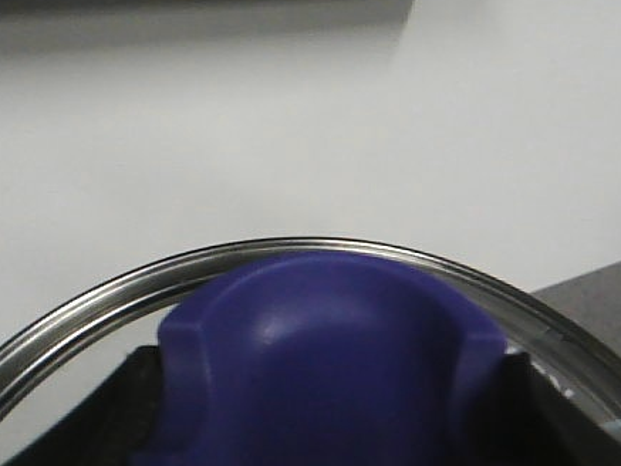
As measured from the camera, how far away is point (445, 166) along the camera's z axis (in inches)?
20.62

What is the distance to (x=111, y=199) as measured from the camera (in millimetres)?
402

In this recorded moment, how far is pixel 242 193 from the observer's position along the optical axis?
1.458 ft

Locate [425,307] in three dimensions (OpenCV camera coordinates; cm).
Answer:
(1.9, 1.2, 11.5)

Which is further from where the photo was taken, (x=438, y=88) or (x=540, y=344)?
(x=438, y=88)

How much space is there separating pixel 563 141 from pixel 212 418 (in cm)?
53.8

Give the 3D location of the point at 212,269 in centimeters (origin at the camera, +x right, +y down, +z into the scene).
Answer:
(-2.7, 1.0, 19.3)

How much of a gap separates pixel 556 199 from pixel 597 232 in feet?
0.269

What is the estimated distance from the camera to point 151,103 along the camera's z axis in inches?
15.32

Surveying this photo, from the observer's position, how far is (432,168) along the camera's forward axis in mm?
517

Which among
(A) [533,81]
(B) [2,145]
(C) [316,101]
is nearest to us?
(B) [2,145]

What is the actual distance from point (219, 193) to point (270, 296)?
0.324m

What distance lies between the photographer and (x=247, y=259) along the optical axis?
0.196m

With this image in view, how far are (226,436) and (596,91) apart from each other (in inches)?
21.83

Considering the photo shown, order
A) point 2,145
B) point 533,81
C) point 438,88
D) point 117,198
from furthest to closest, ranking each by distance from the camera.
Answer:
point 533,81 → point 438,88 → point 117,198 → point 2,145

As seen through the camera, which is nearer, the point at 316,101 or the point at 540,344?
the point at 540,344

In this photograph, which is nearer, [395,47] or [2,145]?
[2,145]

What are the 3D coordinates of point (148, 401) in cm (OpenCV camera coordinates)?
(-2.2, 2.3, 9.8)

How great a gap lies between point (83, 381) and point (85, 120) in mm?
135

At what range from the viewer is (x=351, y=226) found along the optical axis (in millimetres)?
501

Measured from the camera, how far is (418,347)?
4.46 inches

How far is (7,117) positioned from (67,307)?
0.209 metres

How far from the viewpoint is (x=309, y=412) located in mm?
108
